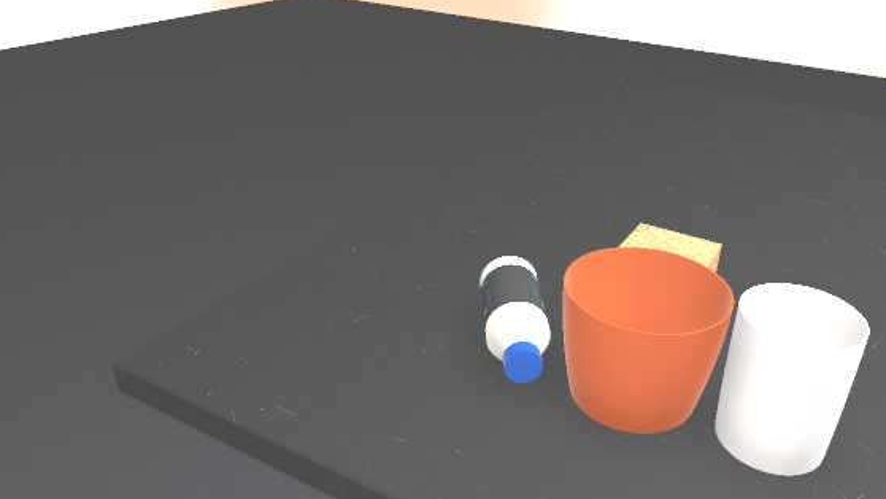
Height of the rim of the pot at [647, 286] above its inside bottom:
9 centimetres
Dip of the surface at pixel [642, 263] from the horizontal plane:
87 degrees
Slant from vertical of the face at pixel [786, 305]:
0 degrees
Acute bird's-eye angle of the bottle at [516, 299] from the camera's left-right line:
89 degrees
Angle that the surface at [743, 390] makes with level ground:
89 degrees
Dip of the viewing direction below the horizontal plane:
28 degrees
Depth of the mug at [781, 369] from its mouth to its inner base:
10 centimetres
